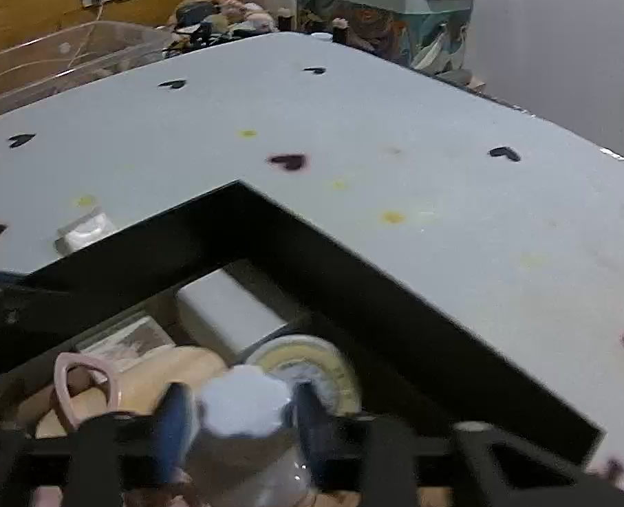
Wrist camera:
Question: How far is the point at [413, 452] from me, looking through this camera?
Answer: It's roughly 8.0 centimetres from the lens.

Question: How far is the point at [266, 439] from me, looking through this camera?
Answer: It's roughly 11.9 centimetres from the lens.

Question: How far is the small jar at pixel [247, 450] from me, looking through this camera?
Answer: It's roughly 11.9 centimetres from the lens.

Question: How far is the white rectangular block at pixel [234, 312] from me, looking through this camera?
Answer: It's roughly 23.0 centimetres from the lens.

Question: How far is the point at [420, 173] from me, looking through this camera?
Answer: It's roughly 39.9 centimetres from the lens.

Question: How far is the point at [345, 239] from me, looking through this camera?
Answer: It's roughly 32.9 centimetres from the lens.

